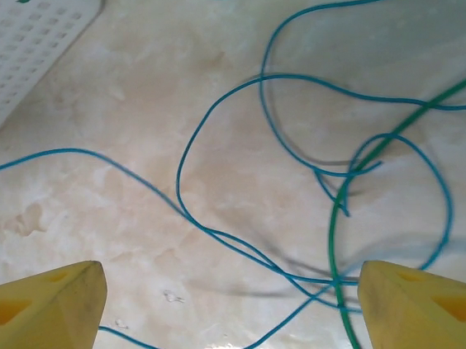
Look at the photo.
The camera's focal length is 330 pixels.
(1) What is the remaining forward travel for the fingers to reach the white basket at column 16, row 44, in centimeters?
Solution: 16.4
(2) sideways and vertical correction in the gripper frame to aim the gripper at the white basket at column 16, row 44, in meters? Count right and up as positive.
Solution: -0.148, 0.045
